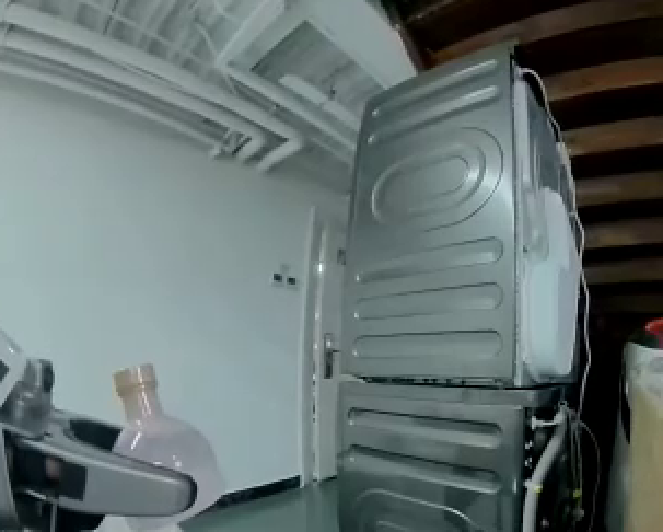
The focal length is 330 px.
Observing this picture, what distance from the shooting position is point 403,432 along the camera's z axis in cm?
64.7

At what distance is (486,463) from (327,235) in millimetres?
2404

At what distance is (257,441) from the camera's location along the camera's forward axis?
2094 millimetres

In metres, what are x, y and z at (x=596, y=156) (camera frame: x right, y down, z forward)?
(1.157, -0.609, 1.260)

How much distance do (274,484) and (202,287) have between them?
4.470 ft

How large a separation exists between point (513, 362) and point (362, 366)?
0.38 m

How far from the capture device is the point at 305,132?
224.8 centimetres

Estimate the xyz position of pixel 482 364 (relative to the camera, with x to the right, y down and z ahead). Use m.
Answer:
(0.272, 0.176, 0.551)

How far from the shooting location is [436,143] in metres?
0.79

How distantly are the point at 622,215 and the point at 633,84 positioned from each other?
2.399 feet

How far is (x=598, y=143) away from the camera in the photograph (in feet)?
4.03

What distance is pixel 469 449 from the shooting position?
520 millimetres

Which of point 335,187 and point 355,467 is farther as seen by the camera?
point 335,187

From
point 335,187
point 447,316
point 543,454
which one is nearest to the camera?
point 543,454

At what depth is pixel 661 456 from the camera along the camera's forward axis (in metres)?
0.16

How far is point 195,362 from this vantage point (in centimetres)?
201.5

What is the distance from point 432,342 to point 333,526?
156.3 centimetres

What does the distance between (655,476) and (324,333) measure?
244.6cm

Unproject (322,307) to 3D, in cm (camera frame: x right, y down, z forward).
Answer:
(-7.2, 30.8, 260.8)

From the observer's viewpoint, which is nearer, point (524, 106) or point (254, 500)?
point (524, 106)

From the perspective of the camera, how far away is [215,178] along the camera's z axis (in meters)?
2.34

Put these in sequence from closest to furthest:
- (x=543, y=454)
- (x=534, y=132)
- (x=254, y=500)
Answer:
(x=543, y=454) < (x=534, y=132) < (x=254, y=500)
